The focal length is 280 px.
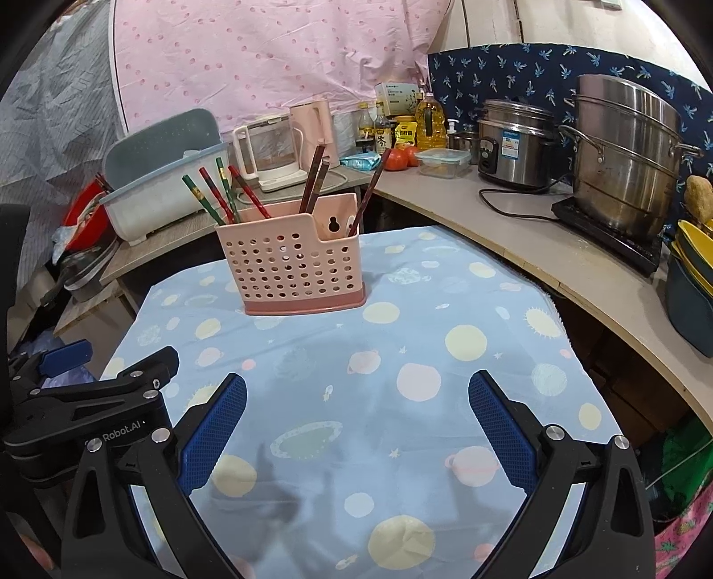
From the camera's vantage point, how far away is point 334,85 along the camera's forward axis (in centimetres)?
84.3

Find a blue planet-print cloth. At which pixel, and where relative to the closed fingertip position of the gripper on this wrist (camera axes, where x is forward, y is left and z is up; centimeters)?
(356, 356), offset (19.1, 0.3, -3.0)

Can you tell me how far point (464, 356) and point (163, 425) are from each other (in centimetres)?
29.6

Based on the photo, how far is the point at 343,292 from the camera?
14.97 inches

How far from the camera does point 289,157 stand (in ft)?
2.41

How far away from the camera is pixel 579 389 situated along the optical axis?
0.23m

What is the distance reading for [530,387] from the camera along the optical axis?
9.90 inches

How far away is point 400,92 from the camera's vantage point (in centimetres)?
98.0

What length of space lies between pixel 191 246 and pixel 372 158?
0.67 metres

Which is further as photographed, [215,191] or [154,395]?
[215,191]

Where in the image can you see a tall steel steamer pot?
[624,164]

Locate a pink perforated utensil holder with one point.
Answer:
[293,263]

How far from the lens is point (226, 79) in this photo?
0.63 metres

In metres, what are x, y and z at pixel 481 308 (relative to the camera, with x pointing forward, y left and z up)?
(0.354, -0.169, -0.013)

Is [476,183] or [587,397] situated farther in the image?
[476,183]

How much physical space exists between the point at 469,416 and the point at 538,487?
0.23 metres

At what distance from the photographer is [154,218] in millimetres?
580

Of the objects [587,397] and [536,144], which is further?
[536,144]

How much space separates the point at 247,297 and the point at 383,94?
1.09m

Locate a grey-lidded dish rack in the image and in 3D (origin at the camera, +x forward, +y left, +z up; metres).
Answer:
[164,177], at (0.530, 0.499, 0.314)

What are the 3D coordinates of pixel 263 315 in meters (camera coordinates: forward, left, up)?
(0.397, 0.142, -0.024)

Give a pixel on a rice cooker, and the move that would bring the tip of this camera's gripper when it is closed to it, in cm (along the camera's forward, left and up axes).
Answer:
[517,142], offset (43.2, -42.3, 45.6)
